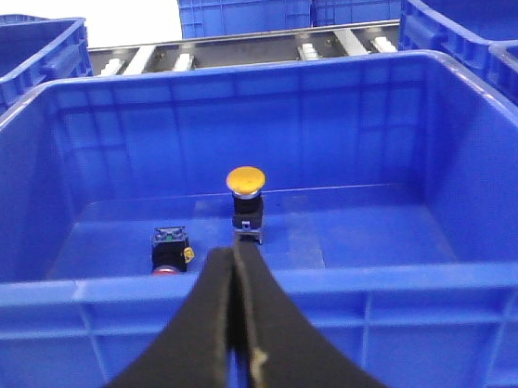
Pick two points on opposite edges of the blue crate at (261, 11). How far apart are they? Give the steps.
Actual span ≈ 39.5 cm
Edge pixels: (180, 18), (309, 6)
Apparent span = √((309 - 180)² + (18 - 6)²) = 130 px
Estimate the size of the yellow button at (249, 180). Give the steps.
Actual span ≈ 3.7 cm
Edge pixels: (226, 180), (265, 180)
Apparent span = 265 - 226 = 39 px
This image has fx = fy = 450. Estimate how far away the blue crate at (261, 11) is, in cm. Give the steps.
Depth = focal length · actual span / apparent span = 450 · 39.5 / 130 = 136.7 cm
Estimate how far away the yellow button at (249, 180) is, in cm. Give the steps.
Depth = focal length · actual span / apparent span = 450 · 3.7 / 39 = 42.7 cm
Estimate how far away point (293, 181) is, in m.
0.54
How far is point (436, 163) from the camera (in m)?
0.46
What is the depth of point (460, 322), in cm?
21.6
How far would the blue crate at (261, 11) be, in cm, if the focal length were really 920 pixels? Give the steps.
Depth = focal length · actual span / apparent span = 920 · 39.5 / 130 = 279.5 cm
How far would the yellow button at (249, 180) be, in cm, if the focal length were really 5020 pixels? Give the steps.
Depth = focal length · actual span / apparent span = 5020 · 3.7 / 39 = 476.3 cm
